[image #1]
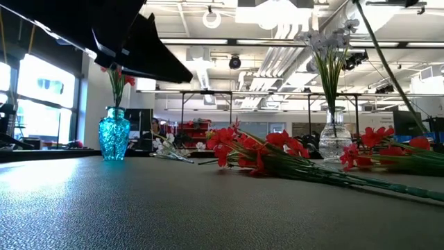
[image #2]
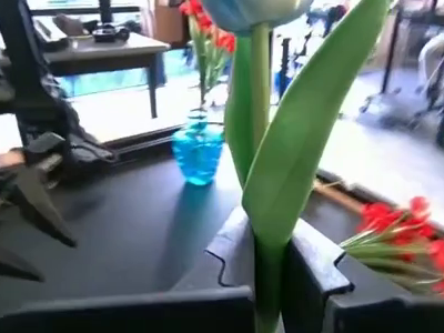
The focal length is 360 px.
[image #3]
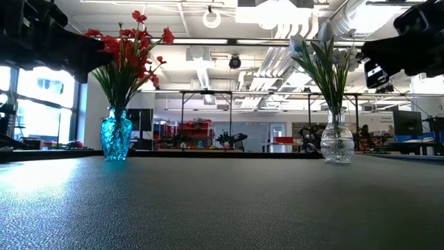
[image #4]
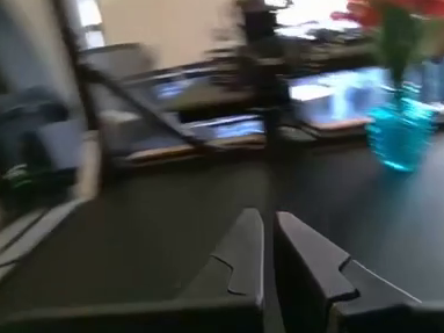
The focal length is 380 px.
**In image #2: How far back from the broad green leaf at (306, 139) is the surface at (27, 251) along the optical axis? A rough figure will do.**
Roughly 42 cm.

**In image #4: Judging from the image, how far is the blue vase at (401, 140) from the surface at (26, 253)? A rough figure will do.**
Roughly 59 cm.

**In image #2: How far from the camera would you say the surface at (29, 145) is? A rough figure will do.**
Roughly 60 cm.

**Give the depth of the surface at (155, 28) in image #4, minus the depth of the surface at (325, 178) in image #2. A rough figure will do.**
274 cm.

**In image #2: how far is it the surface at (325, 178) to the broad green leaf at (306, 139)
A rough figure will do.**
Roughly 60 cm.

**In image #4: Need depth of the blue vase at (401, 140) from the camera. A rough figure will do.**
Roughly 57 cm.

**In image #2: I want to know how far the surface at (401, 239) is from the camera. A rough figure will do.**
Roughly 48 cm.

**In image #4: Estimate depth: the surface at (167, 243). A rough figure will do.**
Roughly 51 cm.

